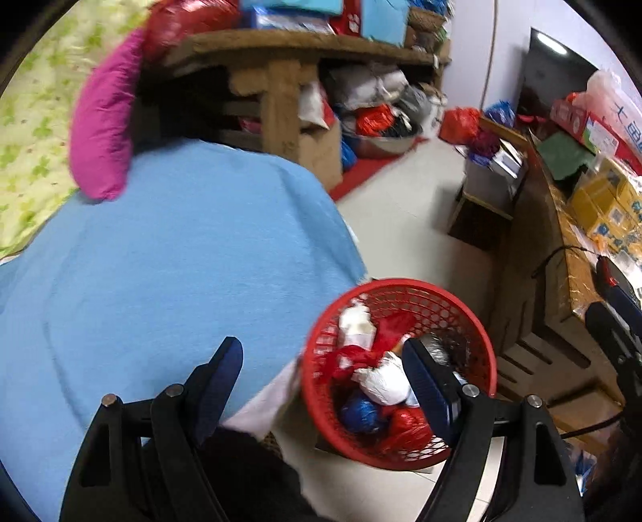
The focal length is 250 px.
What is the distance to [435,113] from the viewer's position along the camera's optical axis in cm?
130.0

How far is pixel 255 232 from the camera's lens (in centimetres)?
27.9

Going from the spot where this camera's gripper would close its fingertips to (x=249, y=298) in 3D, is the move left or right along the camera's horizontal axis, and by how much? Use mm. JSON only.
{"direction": "left", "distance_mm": 71}

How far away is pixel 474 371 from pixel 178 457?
335 mm

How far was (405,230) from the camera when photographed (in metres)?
0.890

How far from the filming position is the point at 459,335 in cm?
29.5

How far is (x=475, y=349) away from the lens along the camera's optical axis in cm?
27.2

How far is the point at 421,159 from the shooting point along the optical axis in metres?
1.262

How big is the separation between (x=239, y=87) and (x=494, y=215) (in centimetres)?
85.5

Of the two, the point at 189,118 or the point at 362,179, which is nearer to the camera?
the point at 189,118

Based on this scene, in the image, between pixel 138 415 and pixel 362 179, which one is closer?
pixel 138 415

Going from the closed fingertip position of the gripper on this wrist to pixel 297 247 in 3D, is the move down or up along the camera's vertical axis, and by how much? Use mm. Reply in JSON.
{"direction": "up", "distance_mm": 67}

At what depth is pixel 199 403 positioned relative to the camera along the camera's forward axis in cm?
6.5

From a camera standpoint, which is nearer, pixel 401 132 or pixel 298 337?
pixel 298 337

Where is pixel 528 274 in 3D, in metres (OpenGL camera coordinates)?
(0.417, 0.002, -0.364)

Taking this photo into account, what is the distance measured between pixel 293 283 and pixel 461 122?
181.4 centimetres

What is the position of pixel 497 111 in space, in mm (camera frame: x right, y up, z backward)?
(1380, 1283, -1214)

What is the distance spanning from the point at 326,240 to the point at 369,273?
487 mm

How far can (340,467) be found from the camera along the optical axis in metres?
0.448

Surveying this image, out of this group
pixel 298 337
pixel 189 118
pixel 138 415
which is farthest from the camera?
pixel 189 118

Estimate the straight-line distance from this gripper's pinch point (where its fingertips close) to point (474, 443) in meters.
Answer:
0.095

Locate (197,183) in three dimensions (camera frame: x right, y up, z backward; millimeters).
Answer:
(-202, 151, -348)

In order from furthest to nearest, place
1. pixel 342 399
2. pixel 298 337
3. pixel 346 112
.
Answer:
1. pixel 346 112
2. pixel 342 399
3. pixel 298 337

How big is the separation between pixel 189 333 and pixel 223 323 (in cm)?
3.6

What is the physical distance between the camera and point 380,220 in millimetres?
922

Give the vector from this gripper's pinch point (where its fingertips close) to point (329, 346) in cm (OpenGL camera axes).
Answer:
(1.1, -5.3, -16.7)

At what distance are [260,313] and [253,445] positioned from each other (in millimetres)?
128
